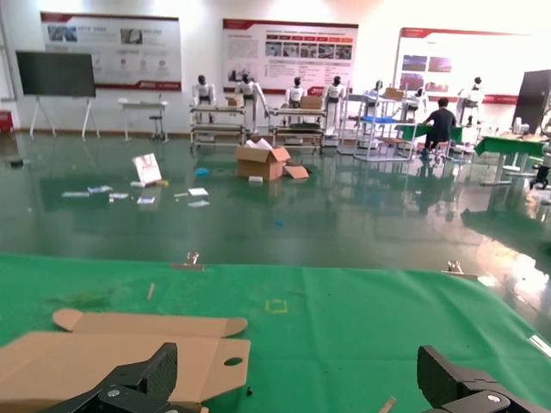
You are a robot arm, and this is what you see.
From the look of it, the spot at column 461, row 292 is 0.66m from the camera.
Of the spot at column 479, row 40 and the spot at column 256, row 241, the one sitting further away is the spot at column 479, row 40.
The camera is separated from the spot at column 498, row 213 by 3.87m.
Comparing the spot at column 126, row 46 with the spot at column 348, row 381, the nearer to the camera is the spot at column 348, row 381.
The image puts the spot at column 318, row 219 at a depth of 3.34m.
